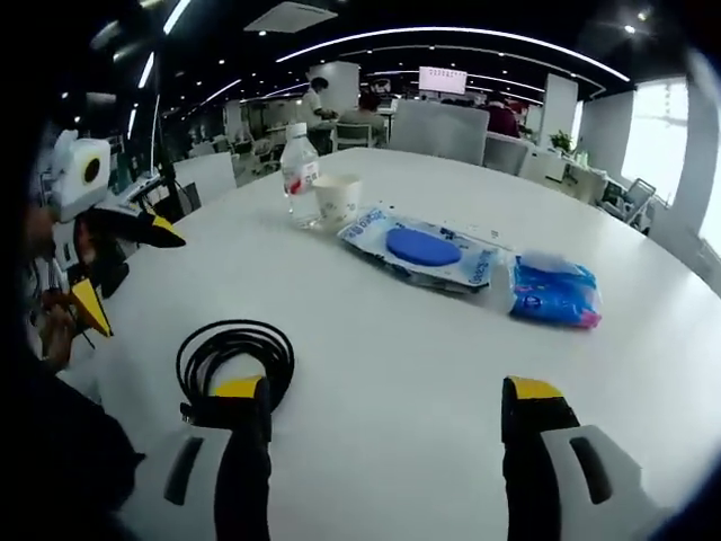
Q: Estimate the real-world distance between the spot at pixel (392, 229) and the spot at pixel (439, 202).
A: 19.8 centimeters.
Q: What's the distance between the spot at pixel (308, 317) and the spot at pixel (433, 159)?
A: 86.8 centimeters.
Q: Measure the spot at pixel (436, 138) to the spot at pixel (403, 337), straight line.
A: 107.7 centimeters.
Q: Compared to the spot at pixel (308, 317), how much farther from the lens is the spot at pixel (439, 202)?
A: 25.1 centimeters.
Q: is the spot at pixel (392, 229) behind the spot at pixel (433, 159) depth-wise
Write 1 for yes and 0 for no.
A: 0
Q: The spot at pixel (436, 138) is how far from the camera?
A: 98.7 centimeters.
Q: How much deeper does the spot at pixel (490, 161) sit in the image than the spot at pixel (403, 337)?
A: 88.3 centimeters.
